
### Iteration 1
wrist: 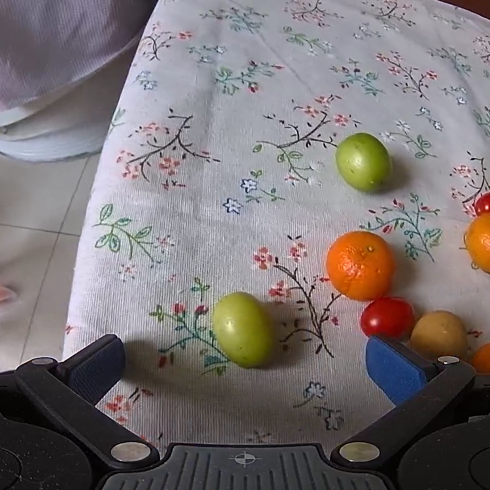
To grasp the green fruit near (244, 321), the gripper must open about 2.3 cm.
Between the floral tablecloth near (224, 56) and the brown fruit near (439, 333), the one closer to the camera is the brown fruit.

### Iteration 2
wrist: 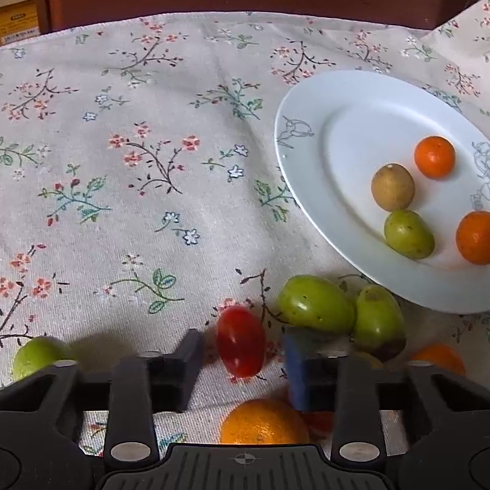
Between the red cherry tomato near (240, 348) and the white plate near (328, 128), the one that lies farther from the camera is the white plate.
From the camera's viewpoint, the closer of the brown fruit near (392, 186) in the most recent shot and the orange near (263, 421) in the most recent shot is the orange.
